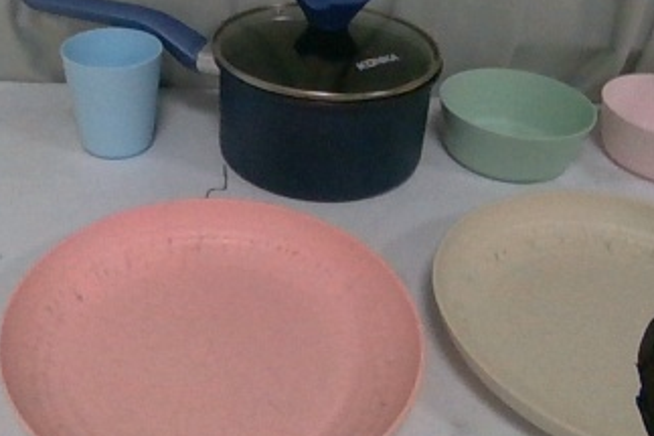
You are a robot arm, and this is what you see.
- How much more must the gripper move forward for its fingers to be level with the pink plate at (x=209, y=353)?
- 25.9 centimeters ahead.
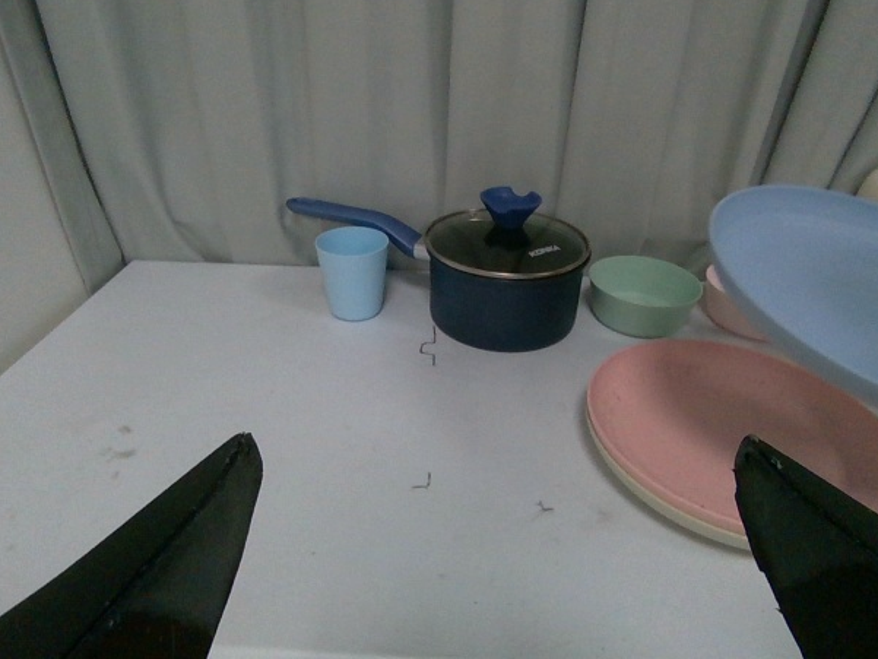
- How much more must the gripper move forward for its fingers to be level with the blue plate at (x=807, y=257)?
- 30.9 centimeters ahead.
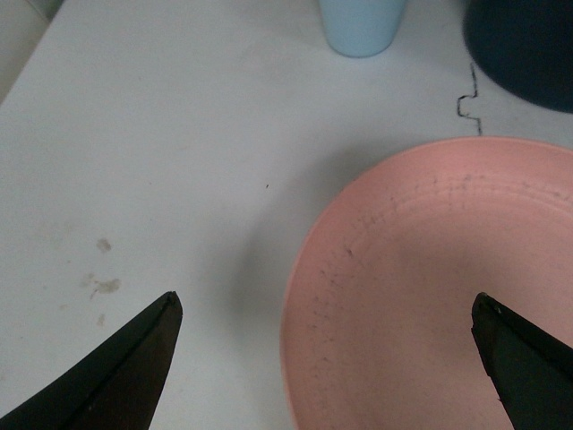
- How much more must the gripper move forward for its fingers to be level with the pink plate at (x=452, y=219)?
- 11.2 centimeters ahead.
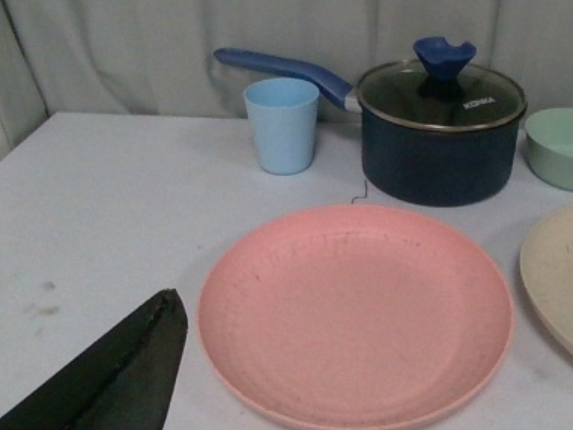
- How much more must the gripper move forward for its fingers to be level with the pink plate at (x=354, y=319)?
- 26.0 centimeters ahead.
